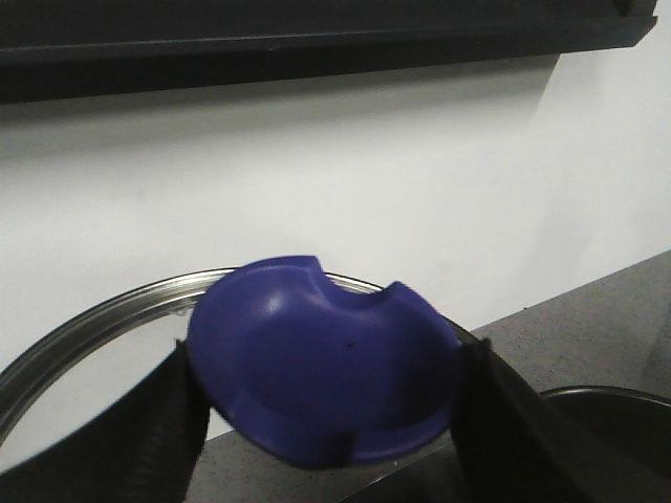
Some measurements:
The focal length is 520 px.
Question: Is it the case that the point at (481, 48) lies farther from the camera than the point at (185, 405)?
Answer: Yes.

Question: Is it the case that the point at (449, 351) lies farther from the camera than the point at (230, 87)?
Answer: No.

Question: Is it the case that the point at (547, 87) lies farther from the camera than the point at (432, 393)?
Answer: Yes.

Question: How far into the scene is the point at (486, 477), counting from the camera (millimetres)?
Answer: 95 mm.

Question: Let me check the distance from the point at (230, 87) to the point at (481, 48). Report lengths in millimetres.
Answer: 160 mm.

Question: Straight-line distance, the point at (449, 351) to the point at (432, 393) (millimetres)?
Answer: 11 mm.

Question: What is the Euclidean distance between the point at (547, 87) and the point at (185, 405) (millimetres)?
Answer: 464 mm.

